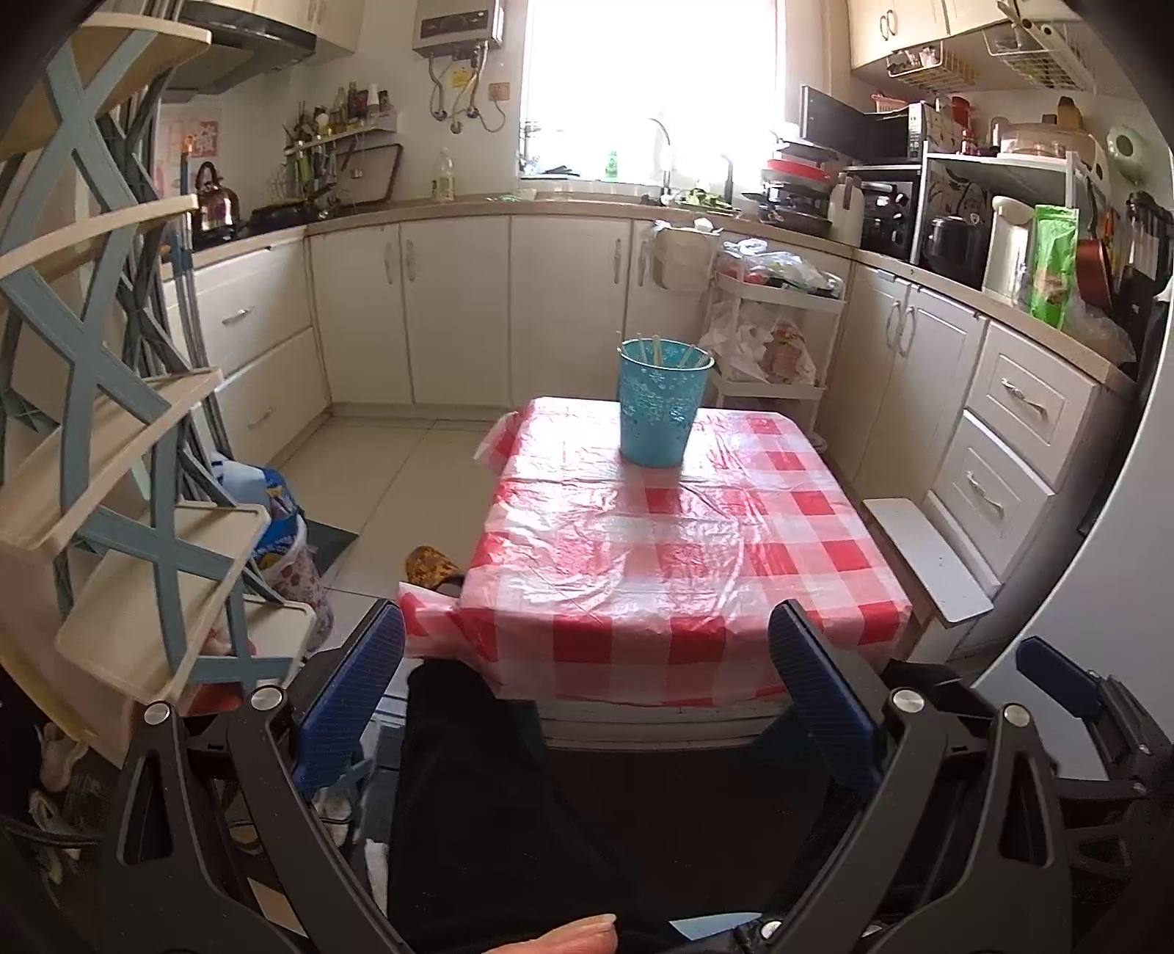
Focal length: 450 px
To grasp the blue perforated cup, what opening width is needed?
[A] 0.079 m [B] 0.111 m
[B] 0.111 m
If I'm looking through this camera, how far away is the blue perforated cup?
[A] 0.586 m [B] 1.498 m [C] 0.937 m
[A] 0.586 m
